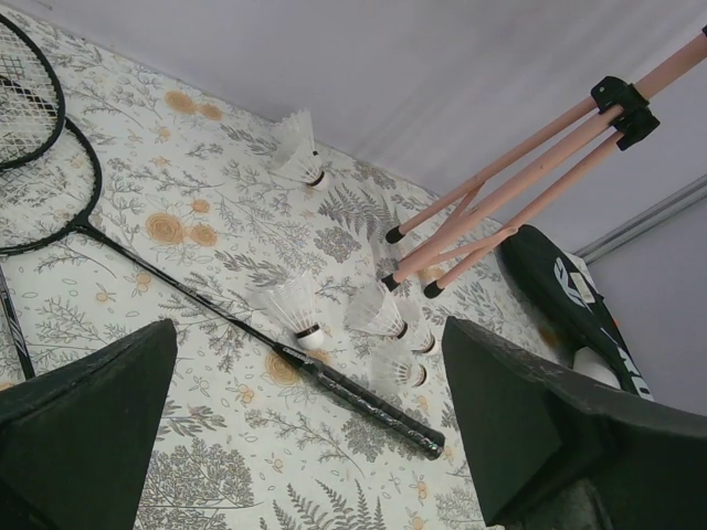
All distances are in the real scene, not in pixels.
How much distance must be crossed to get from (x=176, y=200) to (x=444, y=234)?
31.3 centimetres

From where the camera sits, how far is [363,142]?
0.746 metres

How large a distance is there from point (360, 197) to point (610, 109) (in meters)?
0.338

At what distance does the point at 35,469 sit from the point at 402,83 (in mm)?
673

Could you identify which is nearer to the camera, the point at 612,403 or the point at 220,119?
the point at 612,403

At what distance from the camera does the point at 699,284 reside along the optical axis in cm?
87.8

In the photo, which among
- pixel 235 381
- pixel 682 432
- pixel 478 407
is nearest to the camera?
pixel 682 432

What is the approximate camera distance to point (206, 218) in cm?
50.7

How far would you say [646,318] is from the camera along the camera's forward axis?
934 millimetres

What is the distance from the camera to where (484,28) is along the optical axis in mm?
620

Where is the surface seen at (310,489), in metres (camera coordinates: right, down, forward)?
(-0.038, 0.198, 0.413)

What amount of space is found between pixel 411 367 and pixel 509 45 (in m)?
0.439

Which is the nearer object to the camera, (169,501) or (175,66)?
(169,501)

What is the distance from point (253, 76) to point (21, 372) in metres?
0.460

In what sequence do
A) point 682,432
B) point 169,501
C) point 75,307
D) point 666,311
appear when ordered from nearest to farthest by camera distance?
point 682,432 < point 169,501 < point 75,307 < point 666,311

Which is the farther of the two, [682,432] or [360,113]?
[360,113]

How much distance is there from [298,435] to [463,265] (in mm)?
307

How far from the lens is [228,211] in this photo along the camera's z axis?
1.742 feet

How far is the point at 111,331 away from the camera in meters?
0.381

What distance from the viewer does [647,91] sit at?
0.444 metres

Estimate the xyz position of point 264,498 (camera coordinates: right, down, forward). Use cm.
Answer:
(-7.4, 19.4, 38.5)

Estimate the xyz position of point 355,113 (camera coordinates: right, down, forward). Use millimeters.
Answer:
(1, -222, 698)

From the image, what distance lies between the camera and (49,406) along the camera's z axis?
0.074 m
